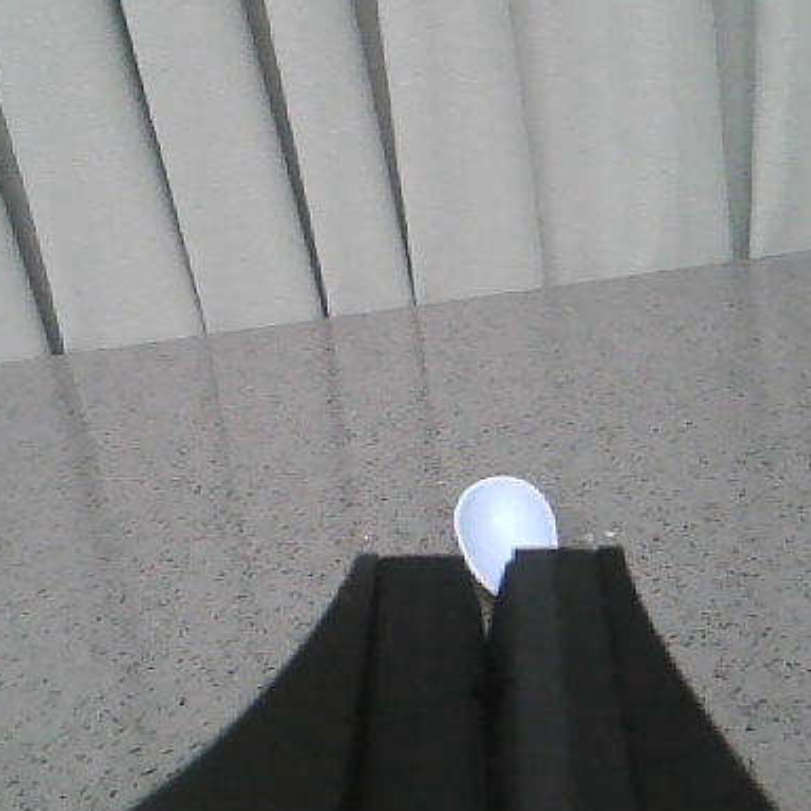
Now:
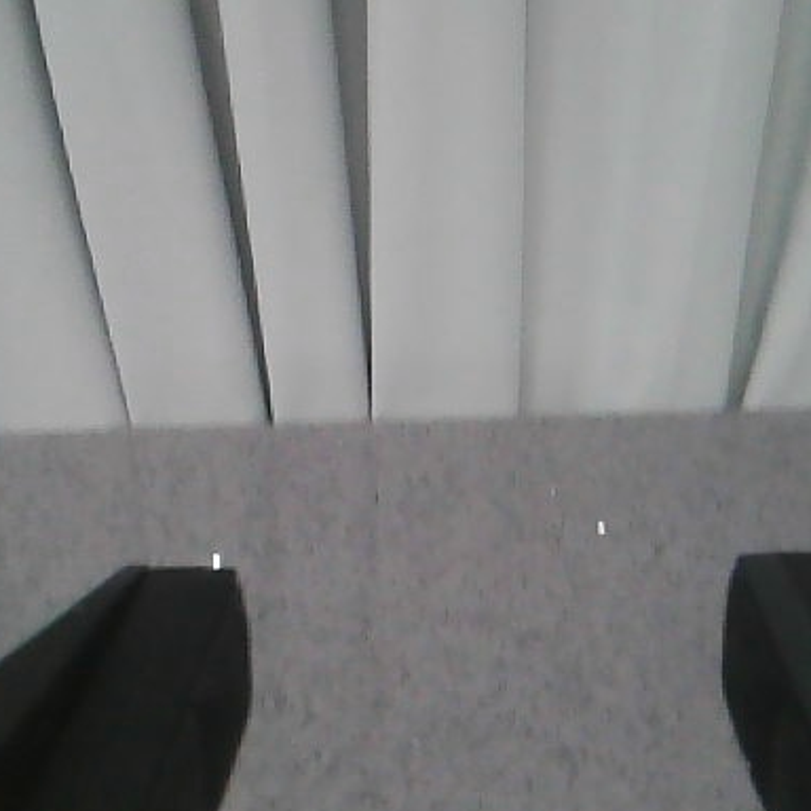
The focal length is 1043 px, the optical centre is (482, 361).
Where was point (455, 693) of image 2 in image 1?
[506, 415]
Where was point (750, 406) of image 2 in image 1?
[756, 255]
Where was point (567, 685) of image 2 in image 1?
[605, 399]
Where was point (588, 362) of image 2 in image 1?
[602, 233]
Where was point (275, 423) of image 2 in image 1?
[332, 318]
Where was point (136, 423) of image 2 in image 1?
[211, 328]
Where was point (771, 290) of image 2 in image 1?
[753, 140]
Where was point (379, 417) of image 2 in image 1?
[422, 302]
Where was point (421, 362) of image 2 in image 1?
[453, 241]
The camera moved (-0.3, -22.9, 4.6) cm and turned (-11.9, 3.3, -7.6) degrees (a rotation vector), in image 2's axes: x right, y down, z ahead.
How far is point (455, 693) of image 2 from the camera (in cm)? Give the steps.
Same point in image 1: (506, 415)
Lens distortion: small
Without the rotation = (506, 415) rotated by (11.9, -3.3, 7.6) degrees = (453, 196)
Shift in y = 196 - 693 = -497 px
Pixels from centre = 196 - 361 = -165 px
Depth = (focal length * move down - pixels from centre * move ahead) / shift = (1043 * (-22.9) - (-165) * 4.6) / (-497) = (-23884.7 - (-759)) / (-497) = -23125.7 / (-497) = 46.5 cm
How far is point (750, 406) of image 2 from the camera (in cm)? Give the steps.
Same point in image 1: (756, 255)
Lens distortion: small
Without the rotation = (756, 255) rotated by (11.9, -3.3, 7.6) degrees = (729, 67)
Shift in y = 67 - 406 = -339 px
Pixels from centre = 67 - 361 = -294 px
Depth = (focal length * move down - pixels from centre * move ahead) / shift = (1043 * (-22.9) - (-294) * 4.6) / (-339) = (-23884.7 - (-1352.4)) / (-339) = -22532.3 / (-339) = 66.5 cm
